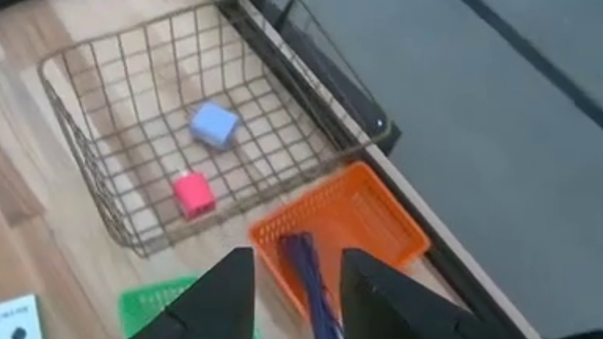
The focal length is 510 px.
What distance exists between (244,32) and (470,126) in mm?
1315

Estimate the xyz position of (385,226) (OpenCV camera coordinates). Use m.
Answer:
(0.090, 0.063, 0.569)

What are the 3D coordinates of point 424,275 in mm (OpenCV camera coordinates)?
(133, 116, 572)

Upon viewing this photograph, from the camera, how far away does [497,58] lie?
78.48 inches

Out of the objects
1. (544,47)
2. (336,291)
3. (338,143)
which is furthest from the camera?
(544,47)

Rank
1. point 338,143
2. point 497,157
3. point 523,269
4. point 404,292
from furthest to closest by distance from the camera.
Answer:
point 497,157
point 523,269
point 338,143
point 404,292

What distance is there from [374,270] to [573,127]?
2.045m

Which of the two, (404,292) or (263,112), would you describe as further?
(263,112)

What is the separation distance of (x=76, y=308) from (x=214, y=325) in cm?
47.5

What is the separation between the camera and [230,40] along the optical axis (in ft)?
2.213

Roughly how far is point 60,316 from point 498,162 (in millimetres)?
1573

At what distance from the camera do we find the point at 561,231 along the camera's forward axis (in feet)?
5.519

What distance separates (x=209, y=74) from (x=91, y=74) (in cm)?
14.5

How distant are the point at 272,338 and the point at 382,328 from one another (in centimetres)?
45.1

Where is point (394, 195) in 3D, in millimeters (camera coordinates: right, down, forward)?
(105, 30, 597)

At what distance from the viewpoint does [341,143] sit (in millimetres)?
619

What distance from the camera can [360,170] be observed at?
0.555 meters

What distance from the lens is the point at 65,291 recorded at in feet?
1.592

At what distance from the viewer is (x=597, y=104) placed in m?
1.978

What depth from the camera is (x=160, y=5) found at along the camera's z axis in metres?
0.680

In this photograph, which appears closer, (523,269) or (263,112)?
(263,112)

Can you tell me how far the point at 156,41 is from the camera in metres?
0.650

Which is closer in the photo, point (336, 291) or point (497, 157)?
point (336, 291)
